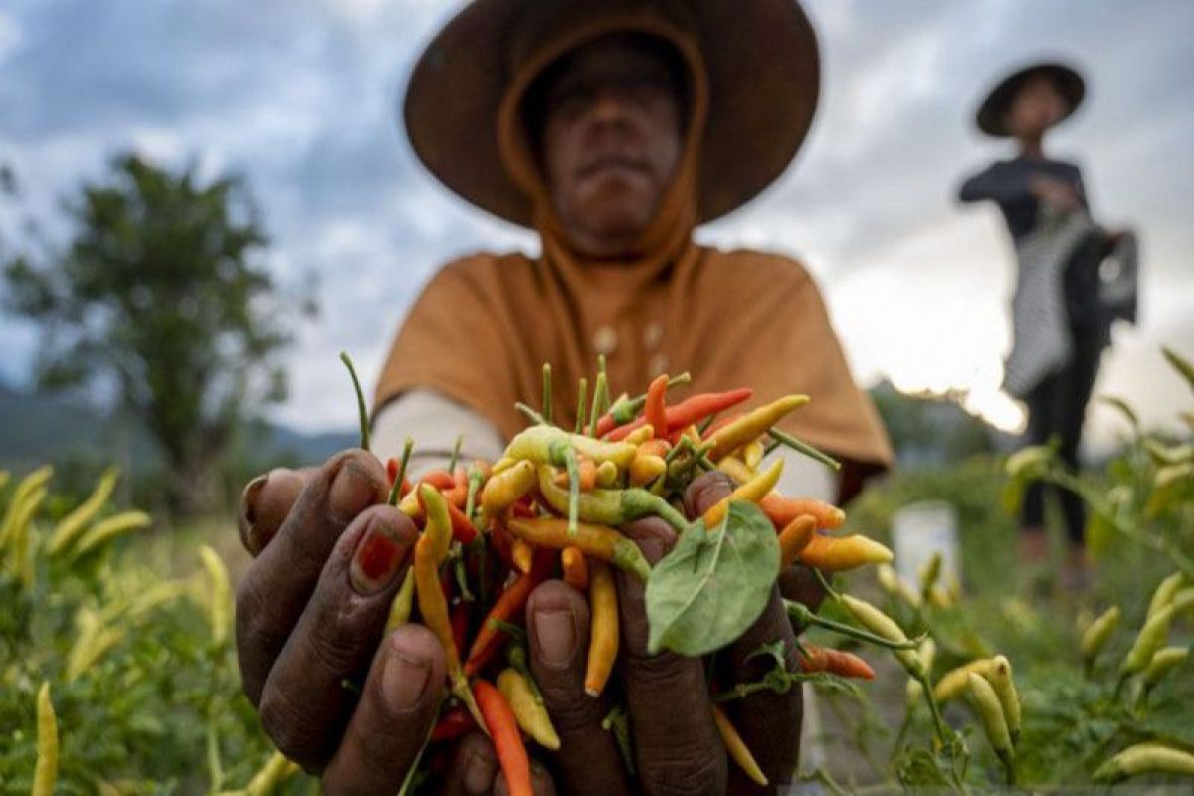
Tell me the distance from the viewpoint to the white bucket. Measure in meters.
4.69 metres
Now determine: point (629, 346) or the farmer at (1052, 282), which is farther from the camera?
the farmer at (1052, 282)
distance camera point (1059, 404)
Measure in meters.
5.05 metres
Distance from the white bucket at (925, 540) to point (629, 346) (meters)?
1.97 metres
